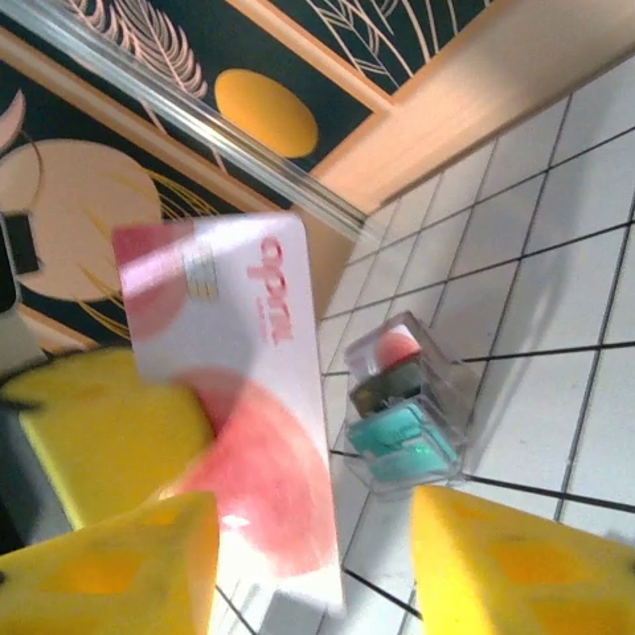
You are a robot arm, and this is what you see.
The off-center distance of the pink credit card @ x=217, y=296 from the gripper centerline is 0.019m to the left.
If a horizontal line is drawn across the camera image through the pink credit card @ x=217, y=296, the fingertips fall below it.
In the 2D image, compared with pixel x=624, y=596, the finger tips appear higher.
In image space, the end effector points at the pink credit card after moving up.
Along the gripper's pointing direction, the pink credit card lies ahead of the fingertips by 0.029m.
